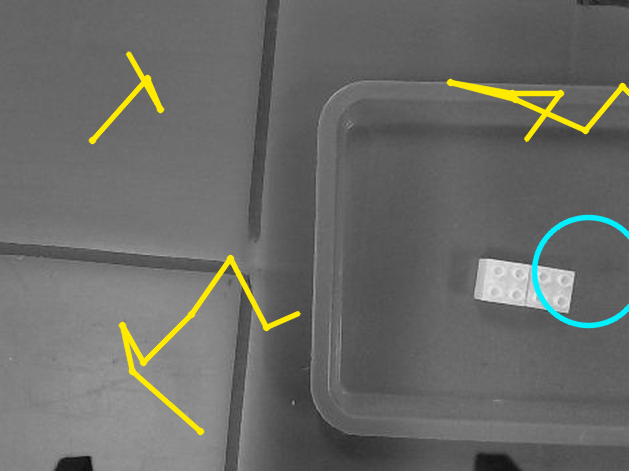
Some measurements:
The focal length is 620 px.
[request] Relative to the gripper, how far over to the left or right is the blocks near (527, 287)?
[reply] right by 8.0 inches
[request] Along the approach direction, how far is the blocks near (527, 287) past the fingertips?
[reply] roughly 12.3 inches
